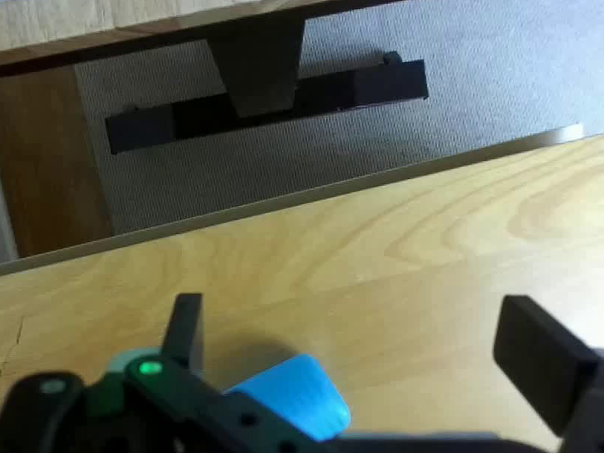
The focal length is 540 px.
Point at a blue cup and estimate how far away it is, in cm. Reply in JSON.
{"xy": [297, 398], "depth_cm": 35.1}
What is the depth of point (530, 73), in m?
1.112
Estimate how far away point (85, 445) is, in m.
0.111
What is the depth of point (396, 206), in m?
0.397
